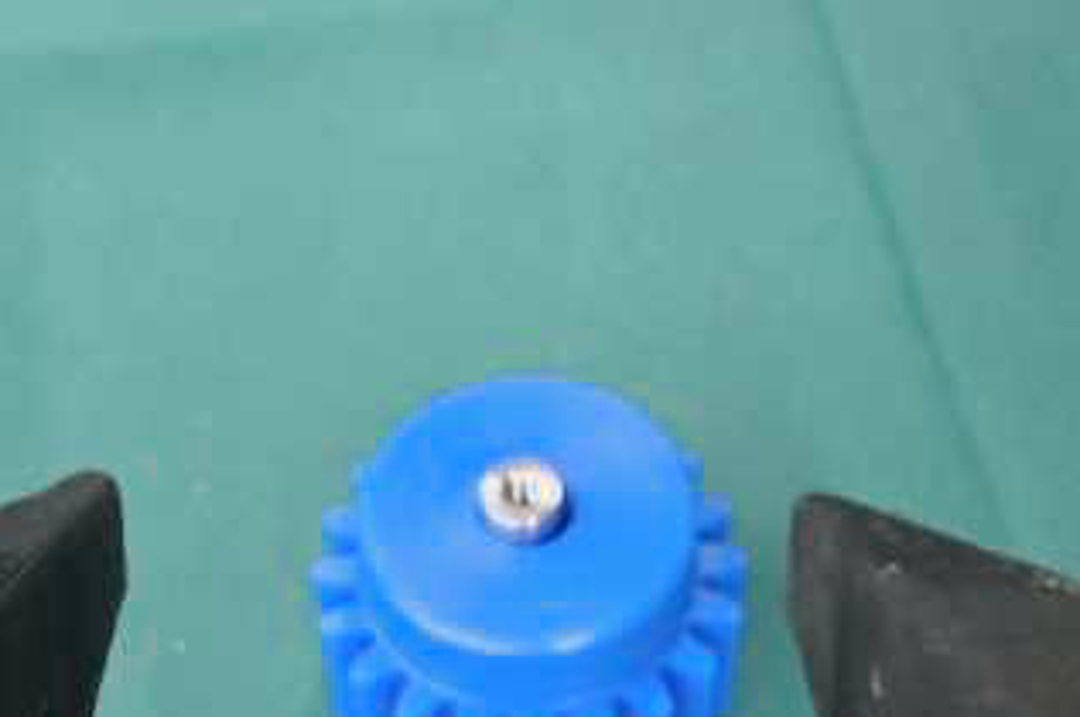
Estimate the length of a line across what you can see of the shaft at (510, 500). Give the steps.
Actual size ≈ 1.2 cm
Edges: (480, 500), (565, 500)
Apparent size = 565 - 480 = 85 px
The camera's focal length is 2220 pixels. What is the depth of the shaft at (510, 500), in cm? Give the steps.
Depth = focal length × actual size / apparent size = 2220 × 1.2 / 85 = 31.3 cm
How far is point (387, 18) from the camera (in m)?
0.45
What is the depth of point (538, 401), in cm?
33.5
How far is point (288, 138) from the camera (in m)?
0.43
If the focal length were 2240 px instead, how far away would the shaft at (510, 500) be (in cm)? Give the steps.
Depth = focal length × actual size / apparent size = 2240 × 1.2 / 85 = 31.6 cm
